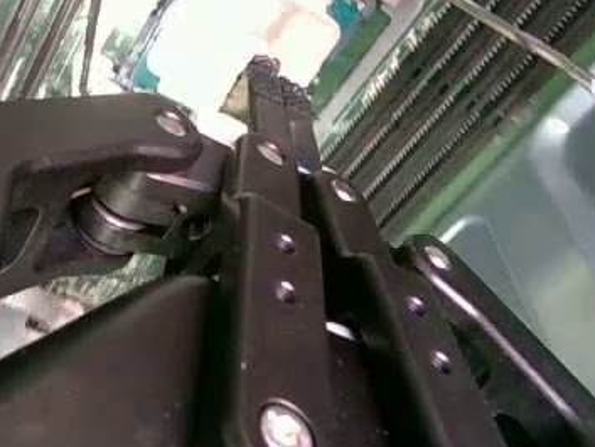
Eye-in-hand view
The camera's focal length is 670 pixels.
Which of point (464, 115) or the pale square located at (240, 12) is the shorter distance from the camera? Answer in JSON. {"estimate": "pale square located at (240, 12)"}
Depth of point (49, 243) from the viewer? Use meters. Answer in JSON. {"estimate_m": 0.102}
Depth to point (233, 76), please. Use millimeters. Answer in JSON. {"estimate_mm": 185}
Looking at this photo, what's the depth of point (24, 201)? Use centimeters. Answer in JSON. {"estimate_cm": 8.7}
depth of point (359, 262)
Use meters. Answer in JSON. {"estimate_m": 0.104}
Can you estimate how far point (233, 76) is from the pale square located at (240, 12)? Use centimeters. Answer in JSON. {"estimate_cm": 1.9}
